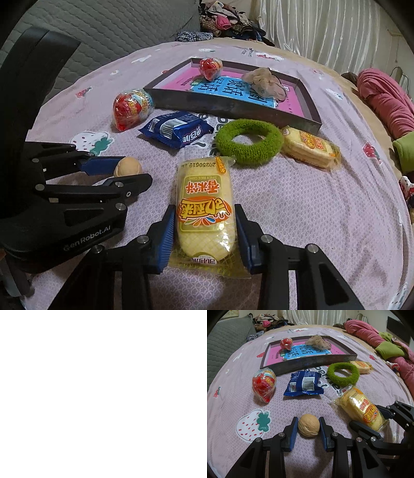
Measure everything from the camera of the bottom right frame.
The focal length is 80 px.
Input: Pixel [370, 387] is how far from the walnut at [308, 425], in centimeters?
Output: Straight-line distance, the walnut at [308, 425] to pixel [370, 387]: 17.2 cm.
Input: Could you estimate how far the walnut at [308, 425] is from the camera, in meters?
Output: From the lens, the walnut at [308, 425] is about 0.098 m away.
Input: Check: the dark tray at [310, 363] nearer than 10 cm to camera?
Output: no
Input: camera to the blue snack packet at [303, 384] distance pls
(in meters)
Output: Seen from the camera, the blue snack packet at [303, 384] lies at a depth of 0.137 m.
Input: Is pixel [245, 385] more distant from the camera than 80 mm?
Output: yes
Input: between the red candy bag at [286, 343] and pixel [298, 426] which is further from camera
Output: Comparing pixel [298, 426] and the red candy bag at [286, 343], the more distant object is the red candy bag at [286, 343].
